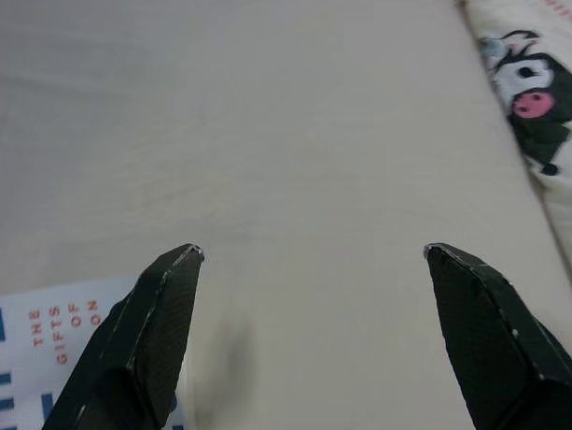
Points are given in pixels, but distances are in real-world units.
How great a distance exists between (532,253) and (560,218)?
4.7cm

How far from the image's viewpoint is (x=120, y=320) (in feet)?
0.240

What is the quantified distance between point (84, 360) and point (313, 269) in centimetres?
28.9

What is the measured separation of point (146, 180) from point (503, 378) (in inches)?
15.90

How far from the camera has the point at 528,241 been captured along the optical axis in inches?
14.58

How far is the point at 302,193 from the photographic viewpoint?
1.335ft

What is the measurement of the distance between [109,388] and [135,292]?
2.0cm

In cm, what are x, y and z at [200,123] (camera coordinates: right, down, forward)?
(-10.6, -11.1, 47.4)

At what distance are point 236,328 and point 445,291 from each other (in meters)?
0.244

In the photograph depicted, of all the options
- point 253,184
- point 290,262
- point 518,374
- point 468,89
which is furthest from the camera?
point 468,89

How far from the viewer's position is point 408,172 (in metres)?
0.423

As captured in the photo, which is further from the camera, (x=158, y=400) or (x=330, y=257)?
(x=330, y=257)

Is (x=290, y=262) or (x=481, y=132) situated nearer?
(x=290, y=262)

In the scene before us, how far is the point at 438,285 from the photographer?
0.105 metres

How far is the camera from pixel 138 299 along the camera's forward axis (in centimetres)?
7.8

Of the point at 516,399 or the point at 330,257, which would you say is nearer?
the point at 516,399

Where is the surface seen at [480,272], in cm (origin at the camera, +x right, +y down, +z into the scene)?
(4.3, 1.3, 8.5)

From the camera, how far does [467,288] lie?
0.284 feet

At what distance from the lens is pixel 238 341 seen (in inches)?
12.21

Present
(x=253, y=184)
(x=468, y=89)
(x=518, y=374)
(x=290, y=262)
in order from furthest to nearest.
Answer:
(x=468, y=89)
(x=253, y=184)
(x=290, y=262)
(x=518, y=374)

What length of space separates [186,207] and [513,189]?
345 millimetres

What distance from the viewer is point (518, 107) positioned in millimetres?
457

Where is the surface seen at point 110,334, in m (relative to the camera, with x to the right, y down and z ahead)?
(-0.032, 0.022, 0.070)
